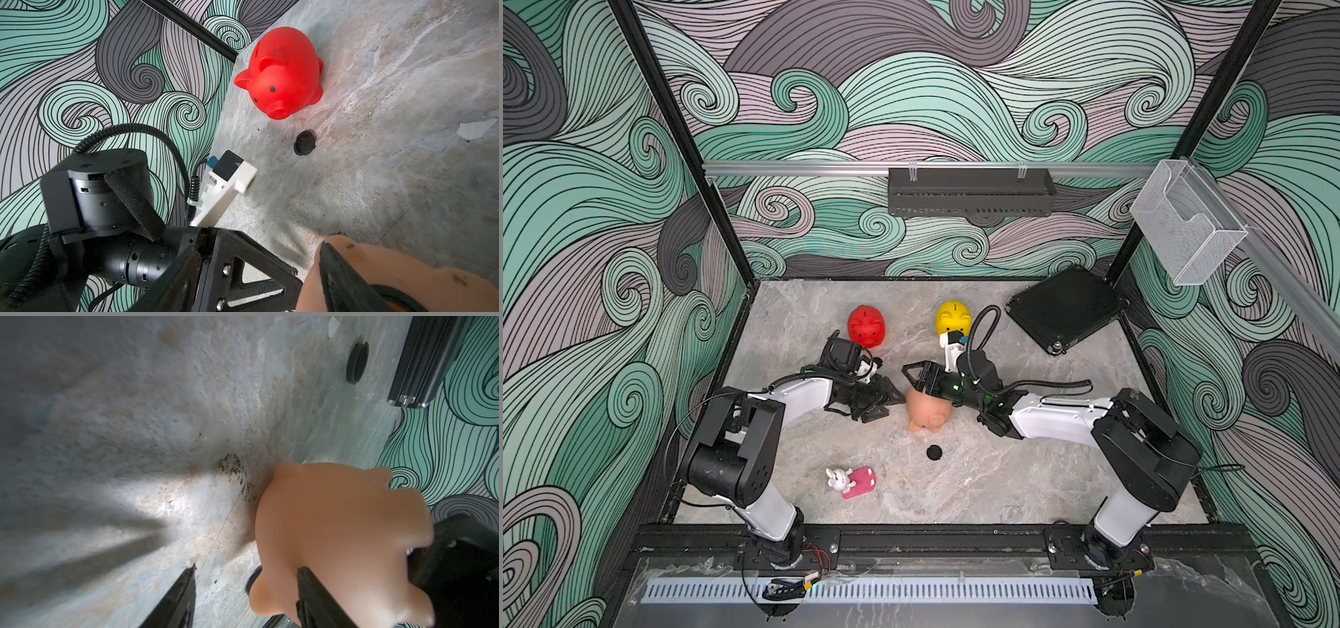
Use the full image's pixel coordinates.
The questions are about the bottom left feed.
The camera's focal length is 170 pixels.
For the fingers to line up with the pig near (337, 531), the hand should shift 5 cm to the right.
